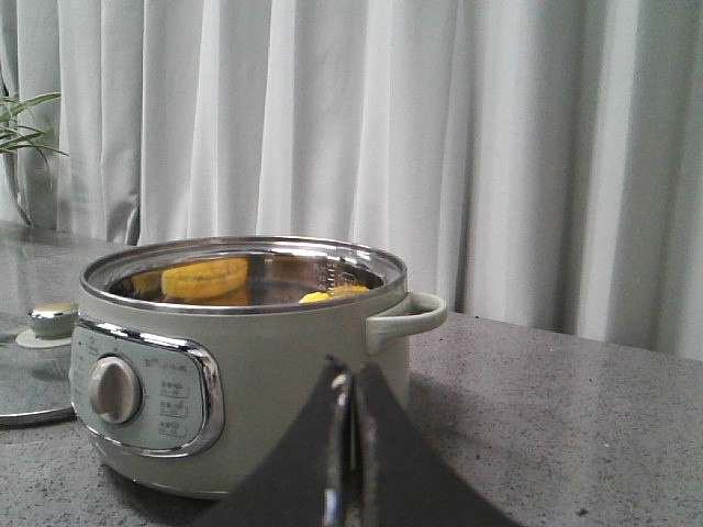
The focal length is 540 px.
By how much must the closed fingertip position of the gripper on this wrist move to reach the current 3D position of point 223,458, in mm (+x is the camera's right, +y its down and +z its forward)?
(-75, 84, 186)

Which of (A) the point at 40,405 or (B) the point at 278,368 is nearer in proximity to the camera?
(B) the point at 278,368

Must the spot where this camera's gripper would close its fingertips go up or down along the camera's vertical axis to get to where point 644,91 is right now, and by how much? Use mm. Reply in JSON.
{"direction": "up", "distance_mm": 209}

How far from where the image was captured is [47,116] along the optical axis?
1207 mm

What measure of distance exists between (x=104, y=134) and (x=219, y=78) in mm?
319

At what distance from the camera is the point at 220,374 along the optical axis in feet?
0.966

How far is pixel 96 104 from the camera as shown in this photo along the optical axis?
1.122 meters

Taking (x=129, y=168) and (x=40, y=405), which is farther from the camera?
(x=129, y=168)

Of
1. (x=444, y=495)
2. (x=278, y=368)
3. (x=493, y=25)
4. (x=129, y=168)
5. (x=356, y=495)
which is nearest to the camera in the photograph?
(x=444, y=495)

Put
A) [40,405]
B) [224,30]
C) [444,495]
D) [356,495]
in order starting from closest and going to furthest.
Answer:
[444,495] → [356,495] → [40,405] → [224,30]

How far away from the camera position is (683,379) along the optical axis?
0.567m

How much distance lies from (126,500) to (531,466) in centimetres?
28.0

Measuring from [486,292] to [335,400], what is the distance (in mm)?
677

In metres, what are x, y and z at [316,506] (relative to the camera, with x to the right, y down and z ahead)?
(-0.005, 0.030, 0.065)

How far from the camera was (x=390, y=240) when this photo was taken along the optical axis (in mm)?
799

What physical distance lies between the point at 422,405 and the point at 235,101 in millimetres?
659

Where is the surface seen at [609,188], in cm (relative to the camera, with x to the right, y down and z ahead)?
(29.6, -7.4, 63.3)

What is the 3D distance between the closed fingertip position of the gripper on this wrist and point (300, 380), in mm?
194

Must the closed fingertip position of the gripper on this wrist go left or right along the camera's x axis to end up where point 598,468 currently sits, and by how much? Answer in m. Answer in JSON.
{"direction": "right", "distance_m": 0.178}

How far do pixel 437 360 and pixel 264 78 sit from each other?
0.584 metres

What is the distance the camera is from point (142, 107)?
1.073 meters

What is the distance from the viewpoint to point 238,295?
1.610 feet

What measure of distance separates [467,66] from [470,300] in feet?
1.047

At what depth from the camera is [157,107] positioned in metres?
1.035

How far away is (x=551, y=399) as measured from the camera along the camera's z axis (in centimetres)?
50.8

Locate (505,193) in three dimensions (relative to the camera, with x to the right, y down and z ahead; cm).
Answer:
(19.6, -7.6, 70.5)
